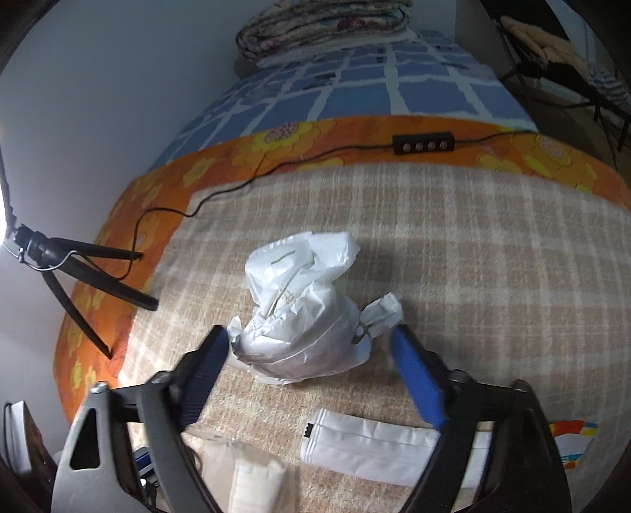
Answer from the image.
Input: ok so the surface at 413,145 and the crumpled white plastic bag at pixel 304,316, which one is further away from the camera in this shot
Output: the surface at 413,145
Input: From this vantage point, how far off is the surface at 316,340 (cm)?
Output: approx. 9.4 centimeters
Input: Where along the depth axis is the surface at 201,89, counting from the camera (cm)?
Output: approx. 71.4 centimeters
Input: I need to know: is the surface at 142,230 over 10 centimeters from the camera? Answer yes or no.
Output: yes
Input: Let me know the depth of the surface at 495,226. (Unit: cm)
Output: approx. 14.5 centimeters
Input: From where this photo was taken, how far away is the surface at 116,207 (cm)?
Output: approx. 51.0 centimeters
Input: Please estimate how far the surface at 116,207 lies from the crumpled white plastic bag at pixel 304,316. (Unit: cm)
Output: approx. 70.8 centimeters
